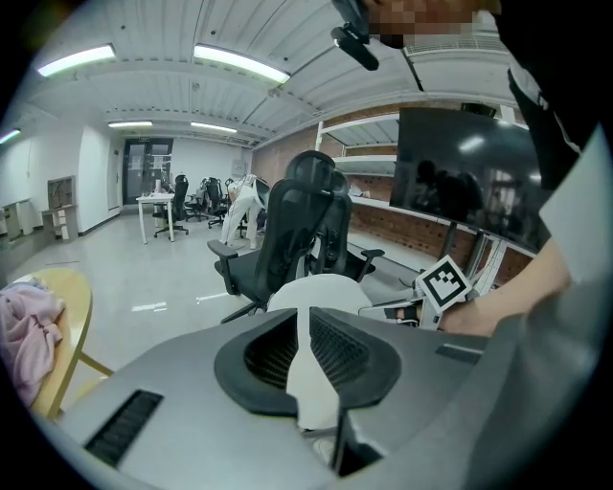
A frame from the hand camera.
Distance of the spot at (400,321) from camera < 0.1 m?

No

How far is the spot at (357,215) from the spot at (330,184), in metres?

1.652 m or so.

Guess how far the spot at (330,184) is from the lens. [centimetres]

Close to 64.0 cm.

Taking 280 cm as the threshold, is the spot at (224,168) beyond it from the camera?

Yes

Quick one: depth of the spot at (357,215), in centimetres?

It's about 213.2 cm away.

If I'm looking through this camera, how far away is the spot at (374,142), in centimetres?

Maybe 166.0 cm.

